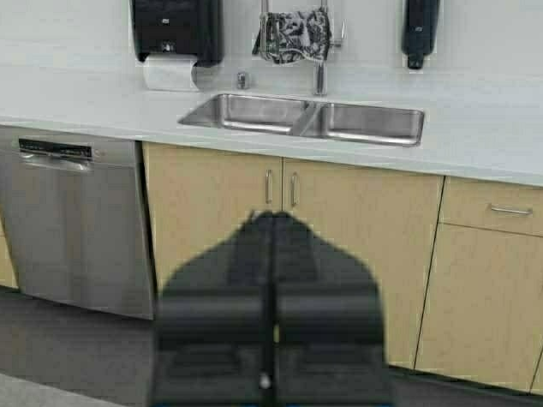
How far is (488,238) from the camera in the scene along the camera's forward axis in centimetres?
140.6

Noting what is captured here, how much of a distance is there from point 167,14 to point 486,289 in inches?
50.60

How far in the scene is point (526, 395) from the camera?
162.3 cm

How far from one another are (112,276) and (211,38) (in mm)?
857

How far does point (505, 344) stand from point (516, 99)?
78.5 cm

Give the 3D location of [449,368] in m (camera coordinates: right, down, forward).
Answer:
(0.524, 0.487, 1.614)

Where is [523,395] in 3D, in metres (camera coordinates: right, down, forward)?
(0.754, 0.576, 1.626)

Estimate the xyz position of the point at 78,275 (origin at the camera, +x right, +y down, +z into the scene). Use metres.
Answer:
(-0.659, 0.246, 1.918)

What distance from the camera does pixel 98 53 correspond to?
211.5 centimetres

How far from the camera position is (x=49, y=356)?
6.234 feet

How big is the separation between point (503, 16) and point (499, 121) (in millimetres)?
335

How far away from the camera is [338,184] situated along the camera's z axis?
1464 millimetres

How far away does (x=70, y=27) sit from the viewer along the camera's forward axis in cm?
210.4

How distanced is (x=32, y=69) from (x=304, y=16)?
113.5cm

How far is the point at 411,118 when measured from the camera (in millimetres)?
1751

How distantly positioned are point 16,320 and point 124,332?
41.8cm

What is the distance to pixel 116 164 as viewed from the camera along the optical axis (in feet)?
5.416

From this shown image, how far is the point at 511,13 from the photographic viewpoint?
5.419ft
